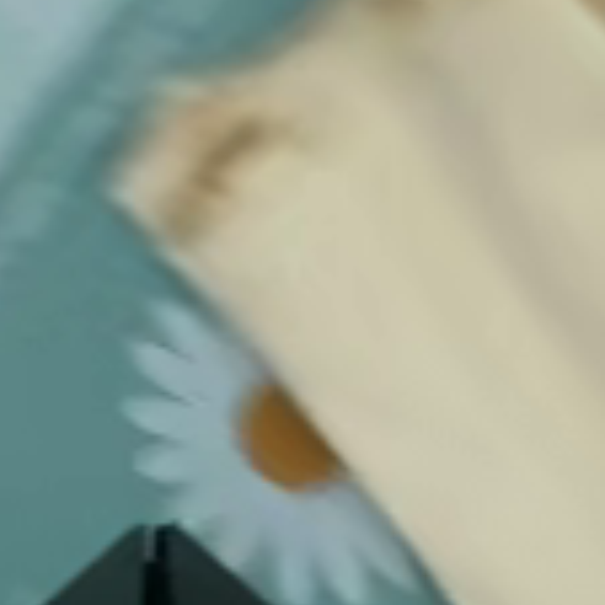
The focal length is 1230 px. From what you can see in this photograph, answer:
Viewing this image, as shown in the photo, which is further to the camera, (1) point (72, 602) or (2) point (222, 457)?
(2) point (222, 457)

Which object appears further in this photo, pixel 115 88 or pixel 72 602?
pixel 115 88

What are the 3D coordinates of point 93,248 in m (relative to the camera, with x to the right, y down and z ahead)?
(-0.076, -0.020, 0.446)

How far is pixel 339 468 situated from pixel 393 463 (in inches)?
1.05

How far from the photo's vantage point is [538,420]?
16.87 inches

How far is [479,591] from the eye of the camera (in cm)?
43.7

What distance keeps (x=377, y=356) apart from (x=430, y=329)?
20 millimetres

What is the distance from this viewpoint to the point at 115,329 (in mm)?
450

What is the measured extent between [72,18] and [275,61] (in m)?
0.075

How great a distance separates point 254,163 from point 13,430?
14.2 cm

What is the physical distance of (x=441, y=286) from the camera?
0.426 meters

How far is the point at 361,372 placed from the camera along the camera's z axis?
0.432 meters

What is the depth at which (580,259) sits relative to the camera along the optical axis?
1.376ft

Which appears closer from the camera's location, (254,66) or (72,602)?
(72,602)

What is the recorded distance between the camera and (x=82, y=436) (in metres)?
0.461

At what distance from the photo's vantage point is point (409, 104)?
0.419 meters

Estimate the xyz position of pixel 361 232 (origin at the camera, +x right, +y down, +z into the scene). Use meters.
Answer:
(0.020, -0.024, 0.428)

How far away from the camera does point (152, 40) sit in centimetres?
43.0

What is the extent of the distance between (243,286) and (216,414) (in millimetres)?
52

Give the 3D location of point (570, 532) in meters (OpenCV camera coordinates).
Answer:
(0.090, 0.079, 0.432)
